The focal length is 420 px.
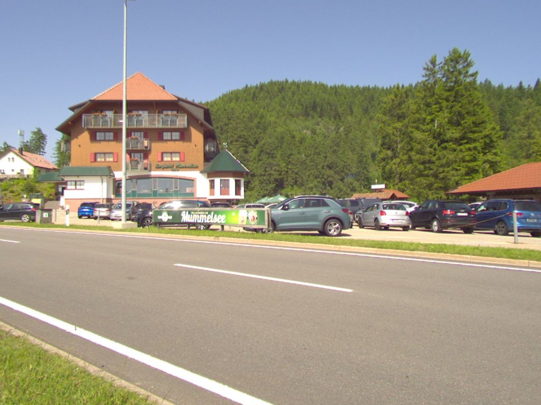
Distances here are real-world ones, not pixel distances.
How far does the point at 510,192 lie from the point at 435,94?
16980mm

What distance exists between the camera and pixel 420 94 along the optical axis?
57.1 metres

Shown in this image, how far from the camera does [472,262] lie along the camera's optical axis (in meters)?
8.63

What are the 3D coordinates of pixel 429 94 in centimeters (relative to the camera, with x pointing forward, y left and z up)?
(5682, -2115, 1405)

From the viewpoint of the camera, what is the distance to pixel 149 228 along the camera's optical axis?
17.0 m

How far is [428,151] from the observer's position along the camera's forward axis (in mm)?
51581

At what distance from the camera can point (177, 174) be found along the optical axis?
58.1m

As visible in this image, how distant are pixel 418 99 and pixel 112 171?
4600 cm

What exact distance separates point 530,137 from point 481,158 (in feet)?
73.2

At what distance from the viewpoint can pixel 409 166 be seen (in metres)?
59.8

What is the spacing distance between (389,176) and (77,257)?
54.8m

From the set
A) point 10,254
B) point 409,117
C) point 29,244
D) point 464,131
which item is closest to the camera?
point 10,254

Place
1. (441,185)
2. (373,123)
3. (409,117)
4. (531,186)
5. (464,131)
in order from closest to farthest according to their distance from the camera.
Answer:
(531,186) < (441,185) < (464,131) < (409,117) < (373,123)

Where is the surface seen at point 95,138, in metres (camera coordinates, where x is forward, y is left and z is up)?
(57.30, 24.38, 8.68)

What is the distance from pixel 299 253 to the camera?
10.2 metres

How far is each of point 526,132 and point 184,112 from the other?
5485 centimetres

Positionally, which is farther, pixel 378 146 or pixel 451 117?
pixel 378 146

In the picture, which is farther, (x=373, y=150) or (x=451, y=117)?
(x=373, y=150)

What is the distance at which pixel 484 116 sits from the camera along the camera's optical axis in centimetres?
5217

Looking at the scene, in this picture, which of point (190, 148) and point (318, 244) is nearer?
point (318, 244)

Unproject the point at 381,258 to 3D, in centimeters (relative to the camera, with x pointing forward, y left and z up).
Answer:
(926, -236, -116)

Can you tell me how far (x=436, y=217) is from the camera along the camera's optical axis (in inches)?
820

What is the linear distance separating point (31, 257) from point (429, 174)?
47947mm
